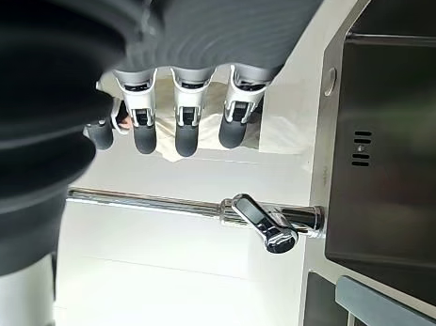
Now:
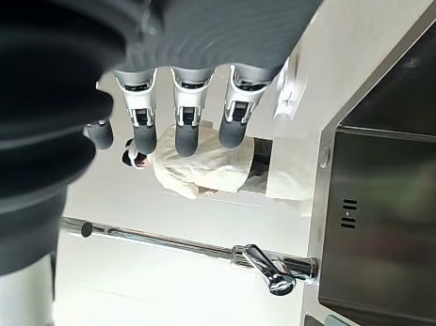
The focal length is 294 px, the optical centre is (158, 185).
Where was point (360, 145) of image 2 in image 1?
[374, 63]
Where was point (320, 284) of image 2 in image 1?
[327, 236]
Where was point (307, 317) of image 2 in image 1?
[311, 274]
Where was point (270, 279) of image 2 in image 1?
[265, 233]
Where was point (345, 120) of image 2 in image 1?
[355, 26]
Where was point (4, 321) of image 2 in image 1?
on the gripper
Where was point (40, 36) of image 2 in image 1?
on the gripper
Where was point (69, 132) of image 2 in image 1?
on the gripper
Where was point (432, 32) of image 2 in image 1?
out of view
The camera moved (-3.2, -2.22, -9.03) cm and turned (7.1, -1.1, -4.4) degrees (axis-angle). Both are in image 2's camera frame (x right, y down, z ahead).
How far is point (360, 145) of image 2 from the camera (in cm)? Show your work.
Match in image 1: (374, 63)
Lens distortion: small
With the camera's turn undone = (374, 63) rotated by (-7.1, 1.1, 4.4) degrees = (381, 119)
Shift in y = 119 - 145 = -26 px
Pixels from centre = 119 - 185 = -66 px
Depth = (focal length * move down - pixels from centre * move ahead) / shift = (294 * (-2.22) - (-66) * (-9.03)) / (-26) = (-652.68 - 595.98) / (-26) = -1248.66 / (-26) = 48.0 cm
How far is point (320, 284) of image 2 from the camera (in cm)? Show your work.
Match in image 1: (327, 236)
Lens distortion: small
With the camera's turn undone = (327, 236) rotated by (-7.1, 1.1, 4.4) degrees = (334, 289)
Shift in x = 334 - 320 = 14 px
Pixels from centre = 334 - 158 = 176 px
Depth = (focal length * move right - pixels from centre * move ahead) / shift = (294 * (-3.2) - 176 * (-9.03)) / 14 = (-940.8 - (-1589.28)) / 14 = 648.48 / 14 = 46.3 cm
